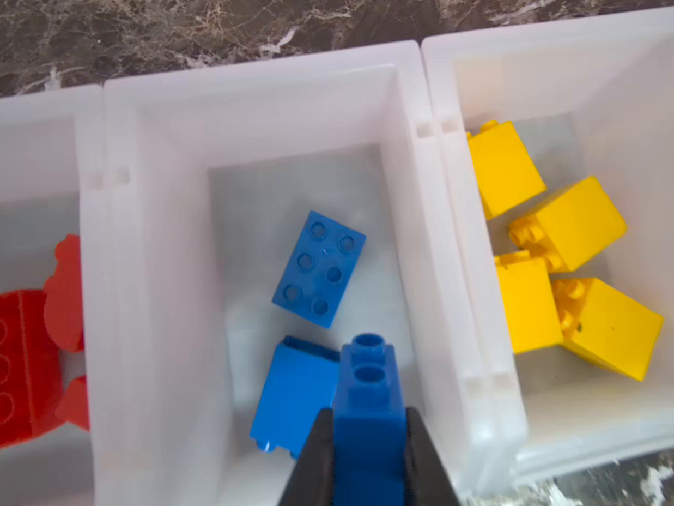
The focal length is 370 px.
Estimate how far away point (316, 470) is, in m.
0.072
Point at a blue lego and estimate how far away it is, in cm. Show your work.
Position in the image: (327, 251)
Endpoints: (290, 257), (347, 281)
Size in the image = √((347 - 290)² + (281 - 257)²) = 62 px
Physical size ≈ 3.0 cm
Distance = focal length · physical size / size in the image = 370 · 3.0 / 62 = 17.9 cm
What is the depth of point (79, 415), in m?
0.159
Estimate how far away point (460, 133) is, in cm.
14.0
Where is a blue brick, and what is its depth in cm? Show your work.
Position in the image: (366, 403)
Endpoints: (334, 440), (405, 440)
Size in the image = 405 - 334 = 71 px
Physical size ≈ 1.5 cm
Distance = focal length · physical size / size in the image = 370 · 1.5 / 71 = 7.8 cm
